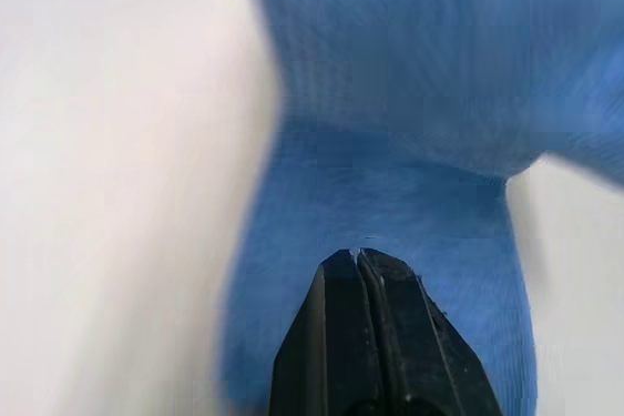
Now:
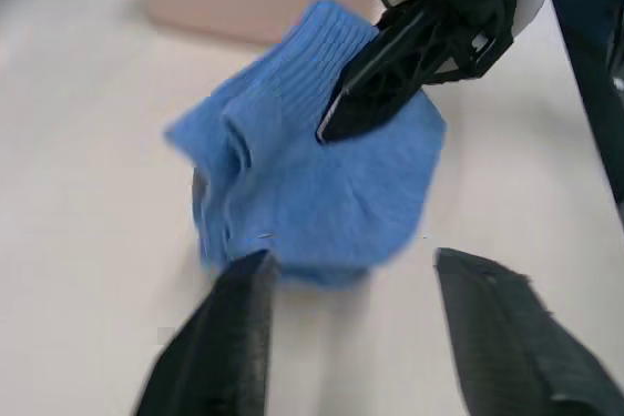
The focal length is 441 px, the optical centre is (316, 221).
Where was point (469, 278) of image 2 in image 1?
on the gripper
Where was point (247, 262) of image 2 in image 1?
on the gripper
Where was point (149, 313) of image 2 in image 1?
[7, 210]
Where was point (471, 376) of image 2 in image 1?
on the gripper
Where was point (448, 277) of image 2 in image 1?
on the gripper
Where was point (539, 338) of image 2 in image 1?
on the gripper
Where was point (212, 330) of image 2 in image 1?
on the gripper
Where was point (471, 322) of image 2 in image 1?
on the gripper
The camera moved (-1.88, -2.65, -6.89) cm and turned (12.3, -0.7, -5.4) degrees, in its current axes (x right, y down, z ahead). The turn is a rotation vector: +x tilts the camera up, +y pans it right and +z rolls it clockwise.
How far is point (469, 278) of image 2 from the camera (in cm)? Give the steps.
Same point in image 1: it moves with the camera, so can't triangulate
Depth ≈ 8.2 cm
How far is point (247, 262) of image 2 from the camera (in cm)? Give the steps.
Same point in image 1: it moves with the camera, so can't triangulate
Depth ≈ 8.6 cm
